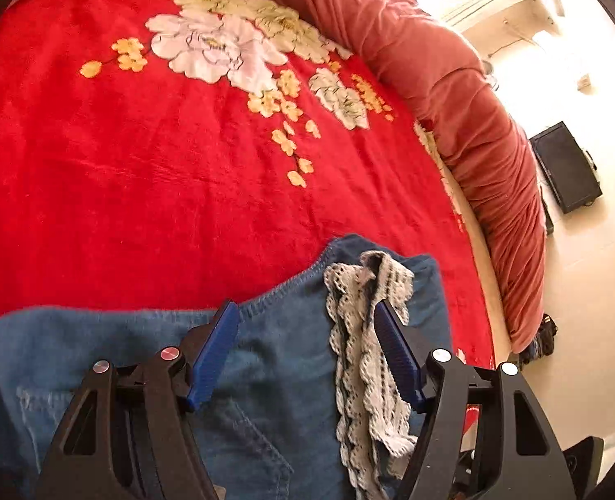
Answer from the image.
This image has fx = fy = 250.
Along the viewing direction, how far away is the spot at pixel (434, 173)? Round it.
Approximately 46 cm.
How much farther from the camera is the spot at pixel (383, 173) than the spot at pixel (184, 129)? Round it.
About 16 cm.
is the spot at pixel (205, 242) nearer to camera compared to the spot at pixel (203, 97)
Return a boolean.
True
distance from camera to the spot at pixel (289, 402)? Round it.
10 cm.
the depth at the spot at pixel (315, 349)? Round it.
12 cm from the camera.
